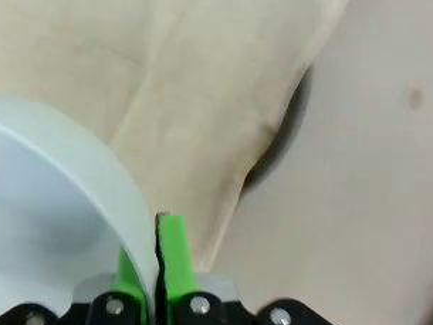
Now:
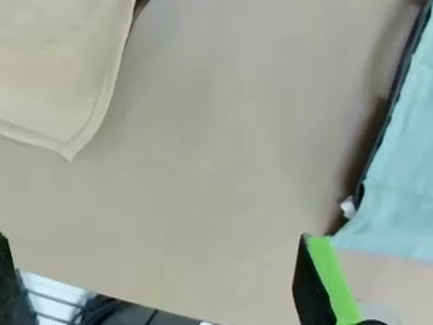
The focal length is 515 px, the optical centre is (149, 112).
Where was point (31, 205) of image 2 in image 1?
out of view
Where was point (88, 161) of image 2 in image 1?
hidden
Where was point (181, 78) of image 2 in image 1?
[274, 250]
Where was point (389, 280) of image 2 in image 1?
out of view
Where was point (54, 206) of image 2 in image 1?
out of view
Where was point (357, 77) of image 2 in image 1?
out of view
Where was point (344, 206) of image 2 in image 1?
out of view
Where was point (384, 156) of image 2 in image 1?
out of view
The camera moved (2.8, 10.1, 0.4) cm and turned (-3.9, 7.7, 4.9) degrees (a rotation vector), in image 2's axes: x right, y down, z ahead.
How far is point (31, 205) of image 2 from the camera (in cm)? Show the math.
In image 1: out of view, so can't triangulate
Estimated depth ≈ 42.0 cm
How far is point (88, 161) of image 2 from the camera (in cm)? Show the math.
In image 1: hidden, so can't triangulate
Estimated depth ≈ 41.4 cm
